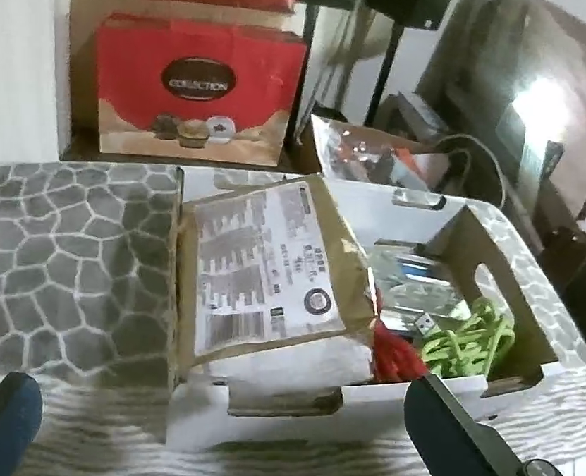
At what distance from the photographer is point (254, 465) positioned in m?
0.214

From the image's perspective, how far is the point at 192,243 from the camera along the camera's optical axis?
10.30 inches

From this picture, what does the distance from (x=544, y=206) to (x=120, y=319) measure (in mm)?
672

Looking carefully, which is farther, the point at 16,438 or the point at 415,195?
the point at 415,195

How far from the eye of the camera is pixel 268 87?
685mm

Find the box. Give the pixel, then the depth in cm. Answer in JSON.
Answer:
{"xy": [297, 419], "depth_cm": 19.7}

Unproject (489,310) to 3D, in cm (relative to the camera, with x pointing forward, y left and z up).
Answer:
(28.5, -14.1, -4.9)

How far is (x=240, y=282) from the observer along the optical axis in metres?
0.242

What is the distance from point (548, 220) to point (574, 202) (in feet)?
1.475

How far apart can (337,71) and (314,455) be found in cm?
110.5

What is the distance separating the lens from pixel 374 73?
115.8 centimetres

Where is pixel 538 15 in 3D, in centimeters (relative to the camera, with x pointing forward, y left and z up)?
(86.5, -63.9, 54.9)

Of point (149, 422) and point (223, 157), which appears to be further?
point (223, 157)

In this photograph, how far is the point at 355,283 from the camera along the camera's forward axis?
0.238m

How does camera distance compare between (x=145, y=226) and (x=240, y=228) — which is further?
(x=145, y=226)

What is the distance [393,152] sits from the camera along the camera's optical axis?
2.843 feet

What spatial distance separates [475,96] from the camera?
987 mm

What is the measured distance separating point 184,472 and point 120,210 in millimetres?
222
